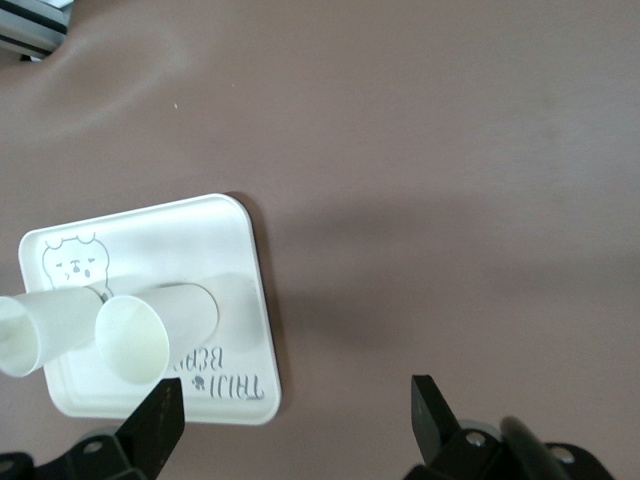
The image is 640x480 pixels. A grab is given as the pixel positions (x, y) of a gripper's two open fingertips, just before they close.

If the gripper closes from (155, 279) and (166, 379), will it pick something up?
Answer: Yes

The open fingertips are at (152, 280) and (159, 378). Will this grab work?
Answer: Yes

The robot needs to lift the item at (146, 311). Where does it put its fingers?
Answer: [[134, 283], [175, 377]]

